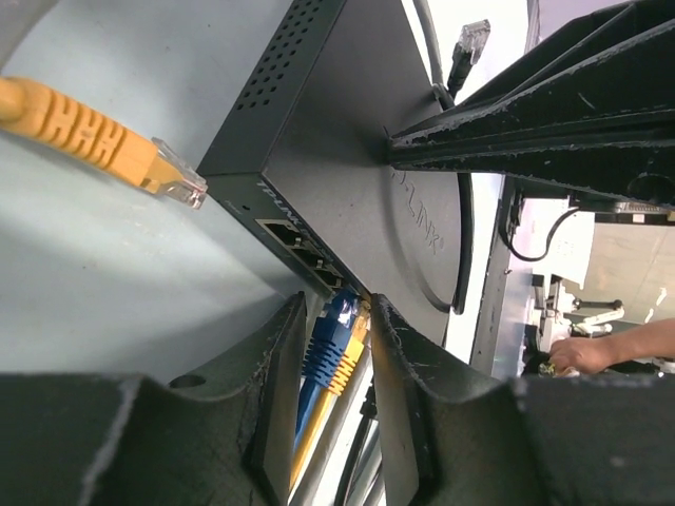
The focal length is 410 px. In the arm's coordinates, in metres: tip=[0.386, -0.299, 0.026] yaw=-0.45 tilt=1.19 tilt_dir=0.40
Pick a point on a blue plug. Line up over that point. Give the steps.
Blue plug: at (335, 332)
Going straight down, the gripper lands at: (335, 305)
Offset right in the image ≈ -0.001 m
Offset up in the image ≈ -0.009 m
Image right, in the arm's axes = (cos(yaw), sin(yaw)) = (cos(-0.45), sin(-0.45)) = (0.900, -0.435)
Image up, in the arm's axes = (-sin(yaw), cos(yaw)) = (0.435, 0.900)
Move = offset right × image right + offset up × image up = -0.001 × (0.900, -0.435) + (-0.009) × (0.435, 0.900) = (-0.005, -0.008) m
Target = tip + move = (0.386, -0.299) + (-0.005, -0.008) = (0.381, -0.307) m
Distance to move = √((-0.005)² + (-0.008)²) = 0.009 m
Lined up before moving (within 0.02 m)? 0.009 < 0.02, so yes
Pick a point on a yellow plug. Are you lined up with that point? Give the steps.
Yellow plug: at (345, 365)
Going straight down, the gripper lands at: (335, 305)
Offset right in the image ≈ 0.008 m
Offset up in the image ≈ -0.025 m
Image right, in the arm's axes = (cos(yaw), sin(yaw)) = (cos(-0.45), sin(-0.45)) = (0.900, -0.435)
Image up, in the arm's axes = (-sin(yaw), cos(yaw)) = (0.435, 0.900)
Move = offset right × image right + offset up × image up = 0.008 × (0.900, -0.435) + (-0.025) × (0.435, 0.900) = (-0.004, -0.026) m
Target = tip + move = (0.386, -0.299) + (-0.004, -0.026) = (0.382, -0.325) m
Distance to move = √((-0.004)² + (-0.026)²) = 0.026 m
Lined up (within 0.02 m)? 0.026 ≥ 0.02, so no
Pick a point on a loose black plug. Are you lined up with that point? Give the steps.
Loose black plug: at (464, 53)
Going straight down, the gripper lands at: (335, 305)
Offset right in the image ≈ 0.079 m
Offset up in the image ≈ 0.107 m
Image right, in the arm's axes = (cos(yaw), sin(yaw)) = (cos(-0.45), sin(-0.45)) = (0.900, -0.435)
Image up, in the arm's axes = (-sin(yaw), cos(yaw)) = (0.435, 0.900)
Move = offset right × image right + offset up × image up = 0.079 × (0.900, -0.435) + 0.107 × (0.435, 0.900) = (0.118, 0.062) m
Target = tip + move = (0.386, -0.299) + (0.118, 0.062) = (0.504, -0.237) m
Distance to move = √(0.118² + 0.062²) = 0.133 m
Lined up (within 0.02 m)? 0.133 ≥ 0.02, so no
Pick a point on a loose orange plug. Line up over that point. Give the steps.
Loose orange plug: at (105, 142)
Going straight down, the gripper lands at: (335, 305)
Offset right in the image ≈ -0.081 m
Offset up in the image ≈ 0.048 m
Image right, in the arm's axes = (cos(yaw), sin(yaw)) = (cos(-0.45), sin(-0.45)) = (0.900, -0.435)
Image up, in the arm's axes = (-sin(yaw), cos(yaw)) = (0.435, 0.900)
Move = offset right × image right + offset up × image up = -0.081 × (0.900, -0.435) + 0.048 × (0.435, 0.900) = (-0.052, 0.078) m
Target = tip + move = (0.386, -0.299) + (-0.052, 0.078) = (0.334, -0.221) m
Distance to move = √((-0.052)² + 0.078²) = 0.094 m
Lined up before moving (within 0.02 m)? 0.094 ≥ 0.02, so no
